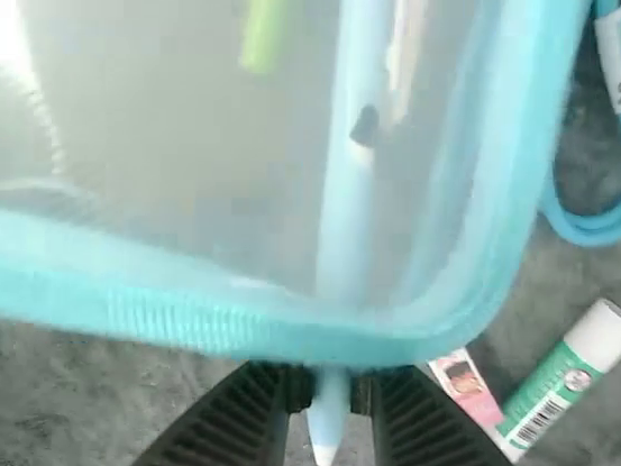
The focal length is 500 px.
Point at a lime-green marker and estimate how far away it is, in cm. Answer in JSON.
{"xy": [262, 34], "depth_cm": 15.0}
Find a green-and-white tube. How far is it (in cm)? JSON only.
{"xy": [568, 380], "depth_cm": 19.8}
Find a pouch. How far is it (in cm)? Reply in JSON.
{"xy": [166, 168], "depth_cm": 15.6}
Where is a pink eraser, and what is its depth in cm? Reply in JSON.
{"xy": [464, 382], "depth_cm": 20.0}
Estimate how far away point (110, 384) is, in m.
0.219
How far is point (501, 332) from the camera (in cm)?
20.9
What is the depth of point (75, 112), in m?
0.154
